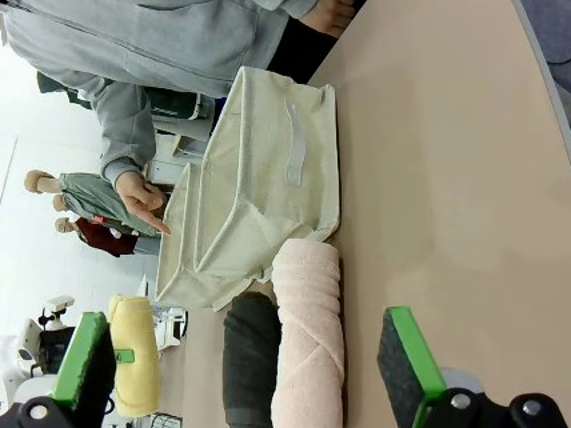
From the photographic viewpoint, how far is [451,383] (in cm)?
10.6

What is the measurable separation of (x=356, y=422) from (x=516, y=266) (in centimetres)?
25.0

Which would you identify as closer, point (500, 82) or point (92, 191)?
point (500, 82)

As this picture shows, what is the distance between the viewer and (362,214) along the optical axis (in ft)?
1.775

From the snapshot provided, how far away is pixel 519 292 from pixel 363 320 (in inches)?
8.30

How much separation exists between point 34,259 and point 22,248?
6.46 inches

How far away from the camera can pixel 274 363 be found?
65.6 centimetres

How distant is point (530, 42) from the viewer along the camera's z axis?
0.332 metres

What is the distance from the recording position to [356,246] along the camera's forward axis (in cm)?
54.2

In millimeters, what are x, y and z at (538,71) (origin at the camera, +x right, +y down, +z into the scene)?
(193, -105, 322)

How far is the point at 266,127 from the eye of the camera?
1.901 feet

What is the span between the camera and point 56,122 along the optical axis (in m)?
4.357

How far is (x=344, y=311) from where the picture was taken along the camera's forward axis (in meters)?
0.539

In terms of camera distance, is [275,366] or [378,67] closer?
[378,67]

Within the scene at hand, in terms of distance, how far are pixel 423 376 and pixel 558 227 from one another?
0.239m

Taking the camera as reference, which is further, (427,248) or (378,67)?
(378,67)

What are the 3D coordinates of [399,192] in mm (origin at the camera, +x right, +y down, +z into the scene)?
(115, -21, 479)

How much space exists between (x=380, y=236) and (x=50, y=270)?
4.625 metres

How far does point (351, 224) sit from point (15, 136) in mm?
5002

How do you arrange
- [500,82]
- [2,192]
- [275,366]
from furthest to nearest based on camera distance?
[2,192] > [275,366] > [500,82]

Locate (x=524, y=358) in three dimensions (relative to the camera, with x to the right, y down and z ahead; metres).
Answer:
(0.165, 0.100, 0.296)

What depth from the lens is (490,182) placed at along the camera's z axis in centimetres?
36.0

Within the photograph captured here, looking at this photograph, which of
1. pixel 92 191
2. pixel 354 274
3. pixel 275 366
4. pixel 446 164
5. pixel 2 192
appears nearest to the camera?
pixel 446 164
